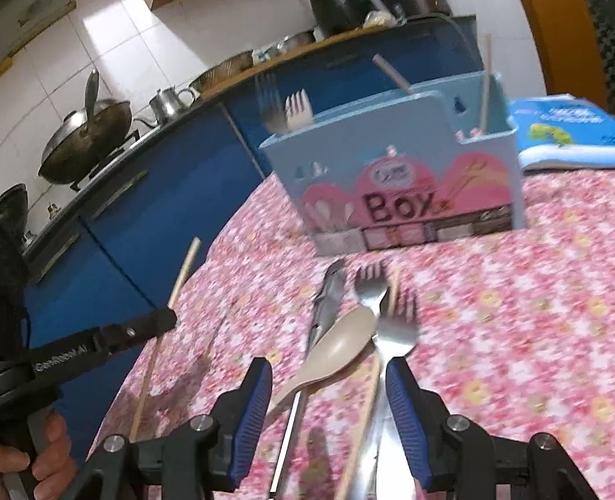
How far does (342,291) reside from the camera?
0.223m

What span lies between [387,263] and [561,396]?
15.4 centimetres

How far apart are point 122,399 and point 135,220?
0.409 metres

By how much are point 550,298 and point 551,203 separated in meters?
0.126

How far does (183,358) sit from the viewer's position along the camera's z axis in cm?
25.1

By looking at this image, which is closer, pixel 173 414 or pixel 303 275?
pixel 173 414

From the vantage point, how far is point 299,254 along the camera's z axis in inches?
12.41

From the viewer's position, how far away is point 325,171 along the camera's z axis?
0.222m

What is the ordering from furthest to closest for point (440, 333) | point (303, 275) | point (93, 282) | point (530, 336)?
point (93, 282) > point (303, 275) > point (440, 333) > point (530, 336)

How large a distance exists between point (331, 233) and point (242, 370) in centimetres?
13.0

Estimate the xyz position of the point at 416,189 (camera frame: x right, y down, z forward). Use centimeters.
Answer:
(7.4, -4.3, 20.0)

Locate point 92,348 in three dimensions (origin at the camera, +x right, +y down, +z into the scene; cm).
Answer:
(-11.4, 4.7, 12.7)

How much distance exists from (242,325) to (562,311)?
0.232 metres

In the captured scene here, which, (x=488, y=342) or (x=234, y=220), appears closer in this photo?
(x=488, y=342)

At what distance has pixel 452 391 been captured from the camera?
0.128m

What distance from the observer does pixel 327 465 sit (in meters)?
0.126

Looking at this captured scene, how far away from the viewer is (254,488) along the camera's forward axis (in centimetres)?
12.9

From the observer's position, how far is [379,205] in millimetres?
219

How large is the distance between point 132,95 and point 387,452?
1.192 m

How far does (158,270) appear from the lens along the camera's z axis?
1.998 feet

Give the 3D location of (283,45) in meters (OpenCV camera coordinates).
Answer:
(-0.096, -0.733, 0.923)

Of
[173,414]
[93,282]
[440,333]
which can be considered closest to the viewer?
[440,333]

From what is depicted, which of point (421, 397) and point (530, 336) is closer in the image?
point (421, 397)
